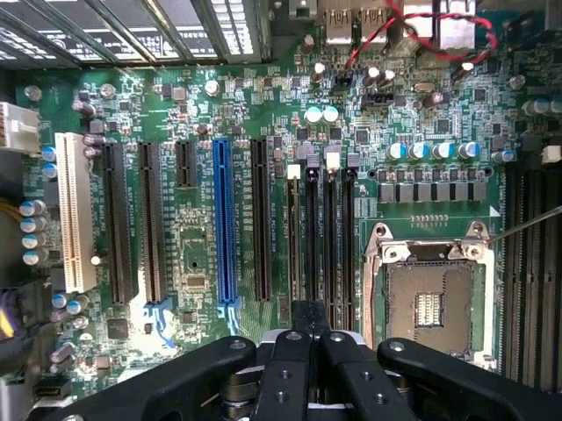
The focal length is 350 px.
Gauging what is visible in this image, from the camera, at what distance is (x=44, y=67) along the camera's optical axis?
18.8 cm

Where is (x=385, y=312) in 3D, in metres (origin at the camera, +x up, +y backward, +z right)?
(-0.058, -0.202, 0.061)

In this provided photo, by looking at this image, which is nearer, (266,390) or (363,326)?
(266,390)

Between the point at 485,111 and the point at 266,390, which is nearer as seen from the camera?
the point at 266,390

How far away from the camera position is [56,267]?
196mm

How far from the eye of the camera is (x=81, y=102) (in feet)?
0.607

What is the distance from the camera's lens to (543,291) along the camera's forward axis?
0.658ft

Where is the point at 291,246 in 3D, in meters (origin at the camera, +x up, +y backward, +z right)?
(-0.018, -0.198, 0.006)

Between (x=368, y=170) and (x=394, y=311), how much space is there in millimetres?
84

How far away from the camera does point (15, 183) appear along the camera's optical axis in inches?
7.59

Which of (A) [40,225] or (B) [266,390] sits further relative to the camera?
(A) [40,225]

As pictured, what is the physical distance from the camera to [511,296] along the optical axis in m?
0.202

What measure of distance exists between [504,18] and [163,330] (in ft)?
0.850

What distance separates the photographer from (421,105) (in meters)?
0.194

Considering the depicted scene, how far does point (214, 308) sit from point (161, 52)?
0.470 ft

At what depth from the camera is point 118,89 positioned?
19.3cm

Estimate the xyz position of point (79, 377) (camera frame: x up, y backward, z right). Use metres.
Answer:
(-0.098, -0.205, -0.121)

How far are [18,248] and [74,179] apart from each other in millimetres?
56

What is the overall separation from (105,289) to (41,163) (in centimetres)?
8.1

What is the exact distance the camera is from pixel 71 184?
0.599ft

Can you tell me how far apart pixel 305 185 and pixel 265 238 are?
3.7 cm
